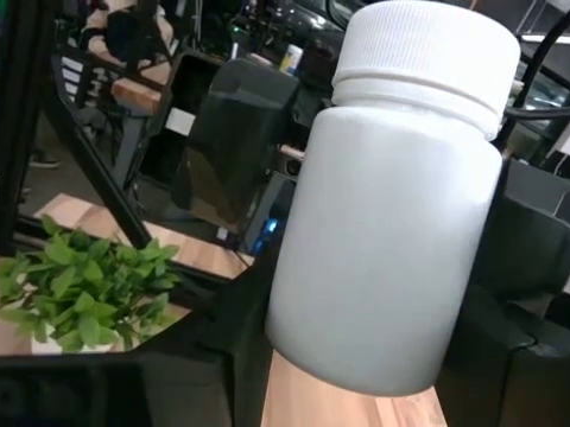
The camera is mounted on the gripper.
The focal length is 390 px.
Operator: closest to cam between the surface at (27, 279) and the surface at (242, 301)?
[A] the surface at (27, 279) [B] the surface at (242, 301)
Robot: [B]
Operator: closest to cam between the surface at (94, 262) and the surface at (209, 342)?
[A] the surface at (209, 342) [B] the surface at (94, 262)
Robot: [A]
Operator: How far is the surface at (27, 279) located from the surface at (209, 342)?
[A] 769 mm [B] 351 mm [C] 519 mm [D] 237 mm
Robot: [B]
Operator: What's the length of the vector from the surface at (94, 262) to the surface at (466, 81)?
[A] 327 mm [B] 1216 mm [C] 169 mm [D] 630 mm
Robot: [A]
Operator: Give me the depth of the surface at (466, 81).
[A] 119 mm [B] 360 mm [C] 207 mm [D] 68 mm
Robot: [D]
